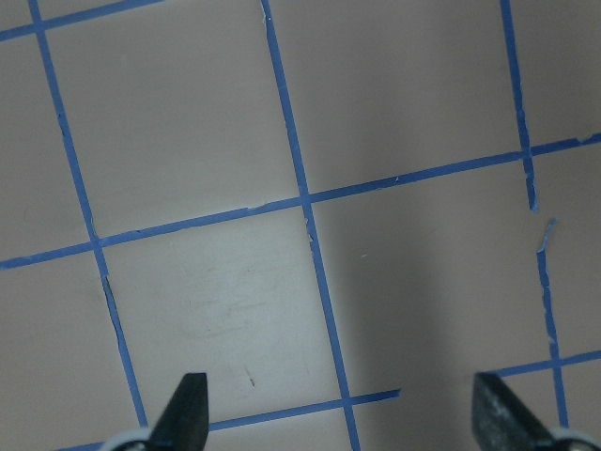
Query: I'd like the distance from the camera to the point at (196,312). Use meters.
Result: Approx. 0.500 m.
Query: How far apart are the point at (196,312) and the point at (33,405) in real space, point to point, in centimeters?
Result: Approx. 23.4 cm.
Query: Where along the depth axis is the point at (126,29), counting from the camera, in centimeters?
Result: Approx. 46.2 cm.
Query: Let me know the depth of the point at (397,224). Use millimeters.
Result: Approx. 480 mm.
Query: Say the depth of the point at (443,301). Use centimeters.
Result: Approx. 48.9 cm.
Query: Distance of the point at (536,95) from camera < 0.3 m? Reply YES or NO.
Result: NO.
